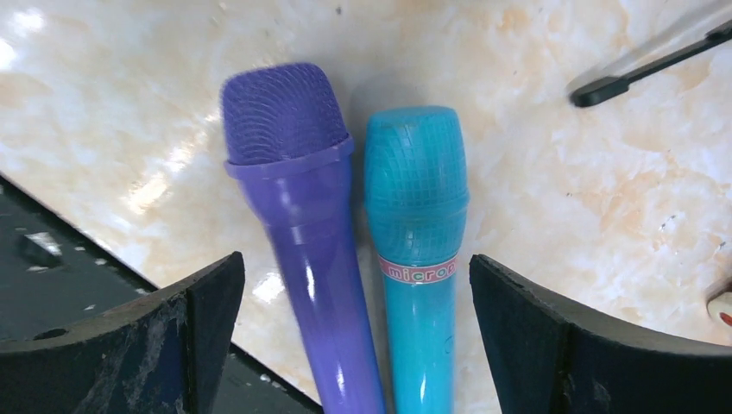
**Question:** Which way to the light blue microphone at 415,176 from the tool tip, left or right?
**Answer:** It's right for the light blue microphone at 415,176.

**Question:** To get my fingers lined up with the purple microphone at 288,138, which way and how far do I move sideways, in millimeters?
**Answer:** 22 millimeters left, approximately.

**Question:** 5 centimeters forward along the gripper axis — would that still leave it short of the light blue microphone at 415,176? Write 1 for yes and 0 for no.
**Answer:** 0

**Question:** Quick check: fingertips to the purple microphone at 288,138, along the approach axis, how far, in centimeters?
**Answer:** Looks like 1.9 centimeters.

